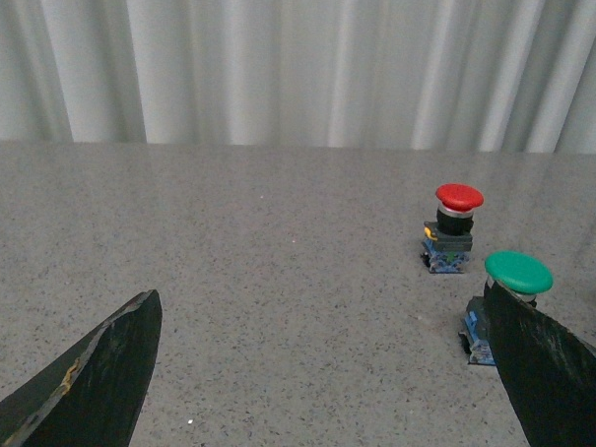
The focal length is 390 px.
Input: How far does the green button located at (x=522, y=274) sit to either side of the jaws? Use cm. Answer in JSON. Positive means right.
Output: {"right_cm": 14.2}
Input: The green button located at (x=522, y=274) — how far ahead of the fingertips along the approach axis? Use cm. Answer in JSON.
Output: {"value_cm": 11.5}
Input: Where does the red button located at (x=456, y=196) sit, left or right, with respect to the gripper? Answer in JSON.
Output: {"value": "right"}
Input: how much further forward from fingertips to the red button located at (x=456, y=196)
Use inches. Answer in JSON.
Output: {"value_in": 8.4}
